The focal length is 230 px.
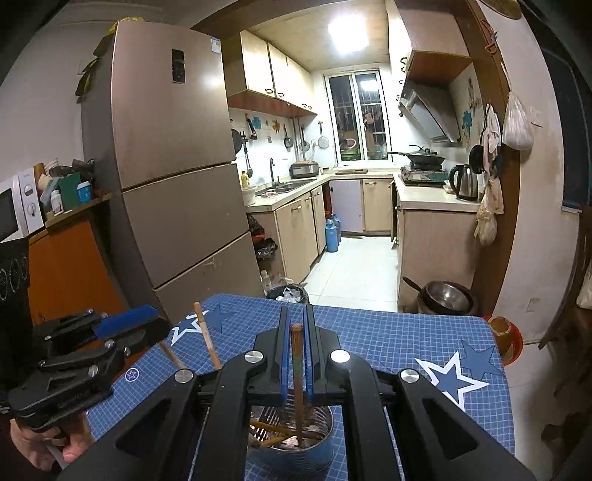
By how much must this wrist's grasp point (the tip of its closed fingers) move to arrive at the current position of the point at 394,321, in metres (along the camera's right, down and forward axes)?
(0.216, 0.116, 0.322)

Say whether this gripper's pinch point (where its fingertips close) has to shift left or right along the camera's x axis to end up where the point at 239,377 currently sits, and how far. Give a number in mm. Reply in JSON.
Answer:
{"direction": "left", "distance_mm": 20}

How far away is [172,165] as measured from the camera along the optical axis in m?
0.679

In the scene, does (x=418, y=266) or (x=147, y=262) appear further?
(x=418, y=266)

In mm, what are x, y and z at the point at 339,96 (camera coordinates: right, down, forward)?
(620, -2154, 2587)

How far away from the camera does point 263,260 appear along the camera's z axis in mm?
1628

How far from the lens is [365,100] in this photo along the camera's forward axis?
251.2 centimetres

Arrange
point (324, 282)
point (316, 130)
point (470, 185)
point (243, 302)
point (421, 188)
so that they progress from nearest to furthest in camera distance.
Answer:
point (243, 302) → point (470, 185) → point (421, 188) → point (324, 282) → point (316, 130)

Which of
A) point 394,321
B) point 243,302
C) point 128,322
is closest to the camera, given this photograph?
point 128,322

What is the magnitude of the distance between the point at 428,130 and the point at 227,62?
1.901 metres

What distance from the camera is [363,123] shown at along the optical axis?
8.836 ft

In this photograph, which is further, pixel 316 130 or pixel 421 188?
pixel 316 130

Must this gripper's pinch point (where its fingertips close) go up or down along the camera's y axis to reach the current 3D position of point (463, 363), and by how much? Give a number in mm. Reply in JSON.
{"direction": "down", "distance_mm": 169}

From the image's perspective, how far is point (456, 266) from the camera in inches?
44.75

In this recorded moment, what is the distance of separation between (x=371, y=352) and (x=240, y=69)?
72.88 inches

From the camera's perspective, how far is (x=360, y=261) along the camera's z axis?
226.0 centimetres

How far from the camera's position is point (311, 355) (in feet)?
0.279

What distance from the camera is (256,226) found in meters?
1.543

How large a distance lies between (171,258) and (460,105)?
1.973 m

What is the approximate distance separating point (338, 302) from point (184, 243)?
49.80 inches

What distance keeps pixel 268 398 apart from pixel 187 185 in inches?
33.14

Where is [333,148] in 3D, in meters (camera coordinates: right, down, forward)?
(0.529, -1.421, 2.889)

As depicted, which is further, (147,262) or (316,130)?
(316,130)

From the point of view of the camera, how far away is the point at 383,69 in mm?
2127

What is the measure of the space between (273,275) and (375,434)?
1.639 meters

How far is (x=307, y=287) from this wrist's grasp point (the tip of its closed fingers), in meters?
1.855

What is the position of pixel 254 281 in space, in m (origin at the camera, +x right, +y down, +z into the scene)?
(-0.213, 0.152, 1.162)
